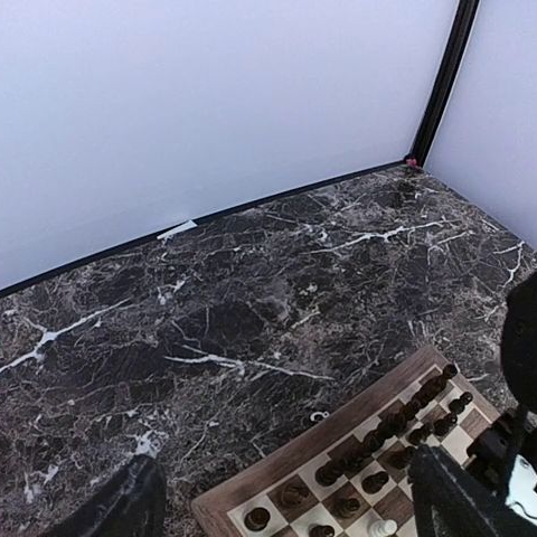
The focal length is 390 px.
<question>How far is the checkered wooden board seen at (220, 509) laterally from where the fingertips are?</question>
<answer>left: 0.047 m</answer>
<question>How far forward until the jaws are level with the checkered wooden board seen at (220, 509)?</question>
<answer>around 0.088 m</answer>
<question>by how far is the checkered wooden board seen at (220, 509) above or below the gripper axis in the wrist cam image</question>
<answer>down: 0.174 m</answer>
